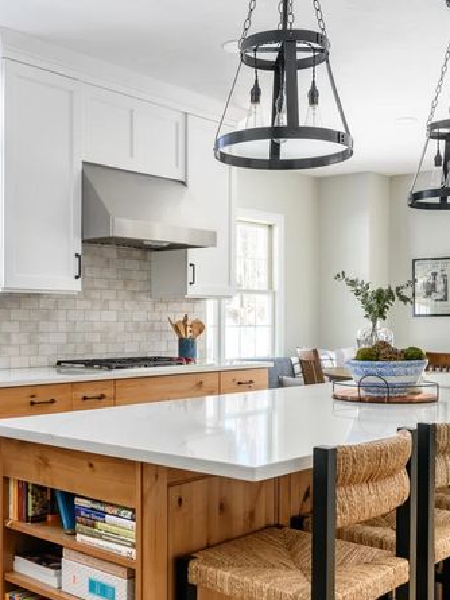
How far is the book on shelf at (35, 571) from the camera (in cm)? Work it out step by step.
Endpoints: (13, 570), (61, 570)
Real size ≈ 13.6 cm
Size in the image = 61 − 13 = 48 px
Focal length ≈ 750 px
Distance from the camera = focal length × real size ÷ size in the image = 750 × 13.6 ÷ 48 = 212.5 cm
